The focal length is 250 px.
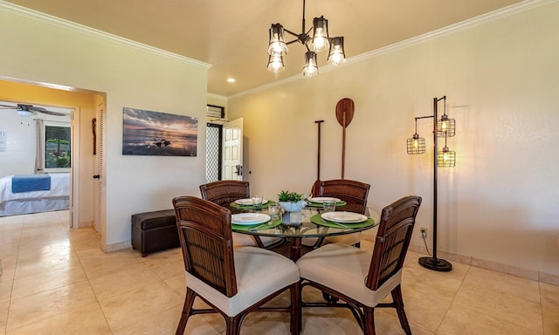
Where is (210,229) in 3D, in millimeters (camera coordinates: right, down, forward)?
(-339, 301, 1227)

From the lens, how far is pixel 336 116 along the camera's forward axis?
3816 millimetres

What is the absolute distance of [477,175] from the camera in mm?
2688

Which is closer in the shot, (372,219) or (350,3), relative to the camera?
(372,219)

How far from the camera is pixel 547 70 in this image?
7.66ft

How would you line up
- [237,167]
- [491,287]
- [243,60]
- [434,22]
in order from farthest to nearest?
[237,167] → [243,60] → [434,22] → [491,287]

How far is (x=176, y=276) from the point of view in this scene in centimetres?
247

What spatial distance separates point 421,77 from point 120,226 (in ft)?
13.6

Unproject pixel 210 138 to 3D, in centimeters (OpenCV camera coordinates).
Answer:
(-165, -70, 597)

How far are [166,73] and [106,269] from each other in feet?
8.30

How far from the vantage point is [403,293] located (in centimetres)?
217

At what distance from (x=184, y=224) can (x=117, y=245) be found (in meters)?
2.42

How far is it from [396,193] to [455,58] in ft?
5.50

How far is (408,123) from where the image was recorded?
315 centimetres

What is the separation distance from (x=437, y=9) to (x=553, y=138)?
5.30ft

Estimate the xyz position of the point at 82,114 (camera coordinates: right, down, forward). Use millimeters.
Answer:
(-3244, -870, 4133)

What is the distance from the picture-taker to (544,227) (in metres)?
2.36

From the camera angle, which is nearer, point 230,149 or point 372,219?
point 372,219

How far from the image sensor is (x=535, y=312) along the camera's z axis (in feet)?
6.20

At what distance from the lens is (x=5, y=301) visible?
199cm

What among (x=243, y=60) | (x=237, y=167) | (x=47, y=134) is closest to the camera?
(x=243, y=60)

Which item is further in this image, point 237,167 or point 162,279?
point 237,167

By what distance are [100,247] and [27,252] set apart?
77 centimetres
